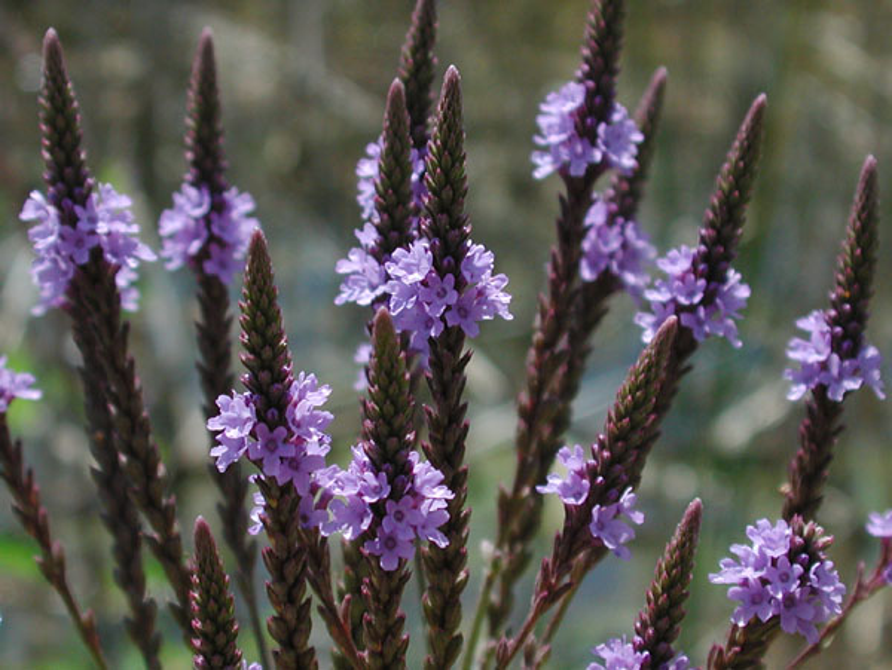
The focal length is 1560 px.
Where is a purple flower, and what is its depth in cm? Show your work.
Position in the image: (394, 513)
Edges: (317, 483), (445, 522)
Size in pixels = sqrt((445 - 317)**2 + (522 - 483)**2) = 134 px
Real size ~ 1.8 cm
Distance from the camera = focal length * real size / size in pixels = 1560 * 1.8 / 134 = 21.0 cm
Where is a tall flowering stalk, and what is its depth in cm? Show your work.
Position in the image: (101, 337)
Edges: (48, 34), (155, 663)
Size in pixels = sqrt((155 - 48)**2 + (663 - 34)**2) = 638 px
Real size ~ 10.2 cm
Distance from the camera = focal length * real size / size in pixels = 1560 * 10.2 / 638 = 24.9 cm
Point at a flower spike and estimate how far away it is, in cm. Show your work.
Position in the image: (834, 352)
Edges: (802, 516), (876, 162)
Size in pixels = sqrt((876 - 802)**2 + (516 - 162)**2) = 362 px
Real size ~ 5.6 cm
Distance from the camera = focal length * real size / size in pixels = 1560 * 5.6 / 362 = 24.1 cm
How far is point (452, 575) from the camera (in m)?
0.223
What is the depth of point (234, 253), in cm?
26.9
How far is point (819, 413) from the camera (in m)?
0.247
